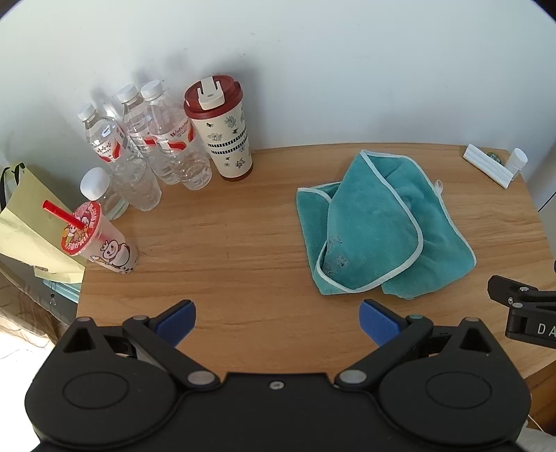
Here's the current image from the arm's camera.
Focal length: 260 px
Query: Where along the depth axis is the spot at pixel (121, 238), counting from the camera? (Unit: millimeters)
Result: 379 mm
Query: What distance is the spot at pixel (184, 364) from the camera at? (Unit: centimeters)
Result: 6.2 cm
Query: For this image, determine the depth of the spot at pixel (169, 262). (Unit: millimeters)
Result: 420 mm
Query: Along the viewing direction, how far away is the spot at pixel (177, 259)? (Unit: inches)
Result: 16.6 in
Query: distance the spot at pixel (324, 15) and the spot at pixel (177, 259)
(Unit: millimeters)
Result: 452 mm
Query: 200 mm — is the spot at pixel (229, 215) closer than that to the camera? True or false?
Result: false
